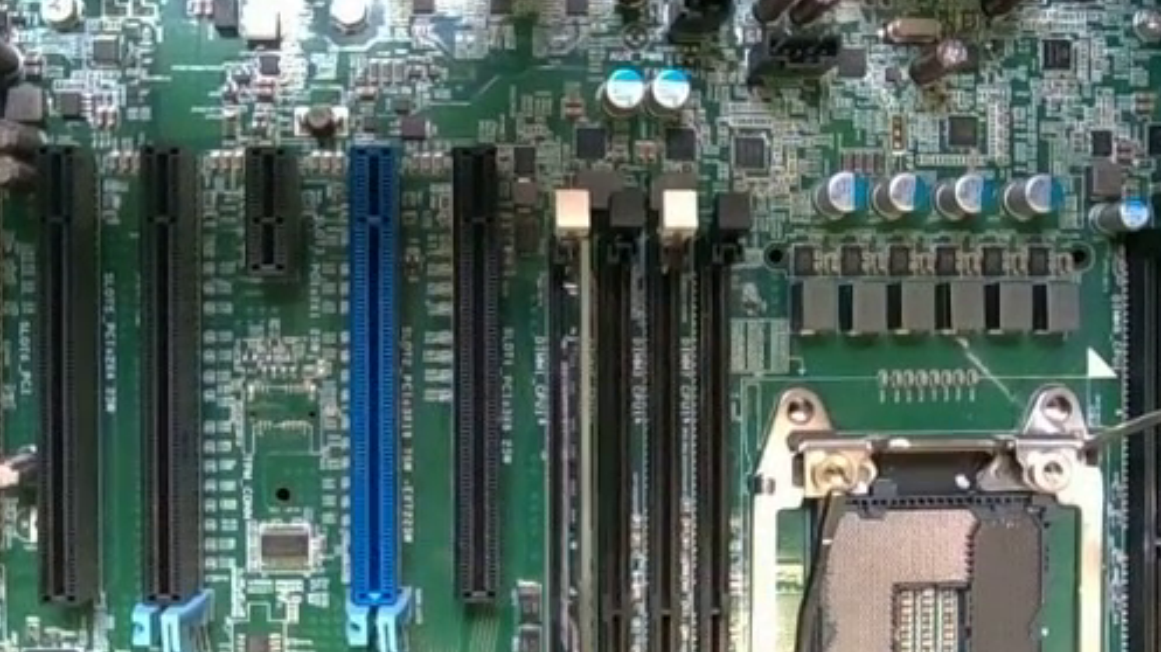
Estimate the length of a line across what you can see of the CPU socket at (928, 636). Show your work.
True size ≈ 4.8 cm
Edges: (818, 636), (1038, 636)
Apparent size = 1038 - 818 = 220 px
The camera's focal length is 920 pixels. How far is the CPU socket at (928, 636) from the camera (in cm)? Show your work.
Distance from the camera = focal length × true size / apparent size = 920 × 4.8 / 220 = 20.1 cm
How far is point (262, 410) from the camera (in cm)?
18.9
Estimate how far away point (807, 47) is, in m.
0.18
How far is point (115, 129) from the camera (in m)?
0.19
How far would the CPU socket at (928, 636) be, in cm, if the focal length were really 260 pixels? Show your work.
Distance from the camera = focal length × true size / apparent size = 260 × 4.8 / 220 = 5.7 cm
